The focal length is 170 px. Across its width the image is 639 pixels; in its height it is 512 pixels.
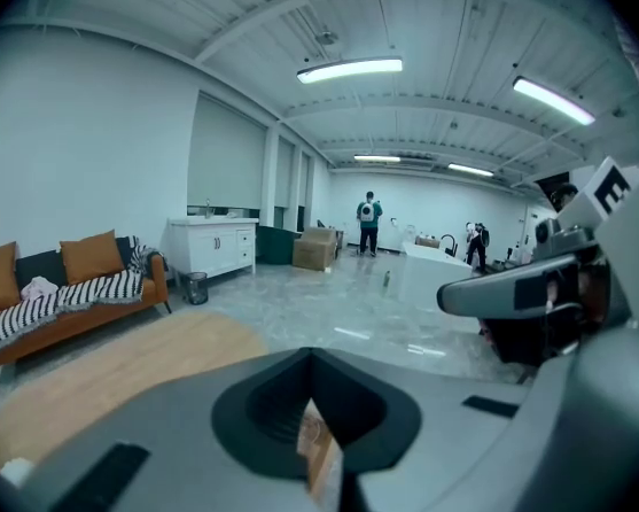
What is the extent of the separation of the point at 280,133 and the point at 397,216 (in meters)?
4.114

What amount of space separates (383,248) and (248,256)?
457.5cm

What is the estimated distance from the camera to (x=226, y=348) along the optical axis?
1.497 feet

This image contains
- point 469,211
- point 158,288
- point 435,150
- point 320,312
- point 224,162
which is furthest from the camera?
point 469,211

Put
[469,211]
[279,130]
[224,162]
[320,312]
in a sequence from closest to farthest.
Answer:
1. [320,312]
2. [224,162]
3. [279,130]
4. [469,211]

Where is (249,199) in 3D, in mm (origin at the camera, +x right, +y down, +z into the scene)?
(-1241, -1028, 2891)

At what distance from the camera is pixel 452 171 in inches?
171.26

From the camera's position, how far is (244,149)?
8.302 feet

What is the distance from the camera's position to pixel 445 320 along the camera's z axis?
1515 millimetres

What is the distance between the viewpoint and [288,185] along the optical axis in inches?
154.88

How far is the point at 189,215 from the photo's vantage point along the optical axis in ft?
6.474

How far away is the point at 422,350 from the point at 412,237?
473.3cm

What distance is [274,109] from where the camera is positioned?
2490 millimetres

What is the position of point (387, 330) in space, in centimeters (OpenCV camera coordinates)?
(58.3, 62.7, 135.8)

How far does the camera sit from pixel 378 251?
5262 mm

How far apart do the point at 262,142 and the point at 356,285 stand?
3.043m

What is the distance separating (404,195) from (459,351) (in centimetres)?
508.6

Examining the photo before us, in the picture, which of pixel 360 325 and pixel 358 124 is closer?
pixel 360 325

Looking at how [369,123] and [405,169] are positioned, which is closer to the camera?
[369,123]

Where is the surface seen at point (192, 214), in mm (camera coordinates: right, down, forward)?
(-1719, -590, 1995)

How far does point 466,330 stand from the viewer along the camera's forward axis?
1.336m

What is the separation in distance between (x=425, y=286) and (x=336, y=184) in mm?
4938

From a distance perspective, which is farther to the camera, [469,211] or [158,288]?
[469,211]
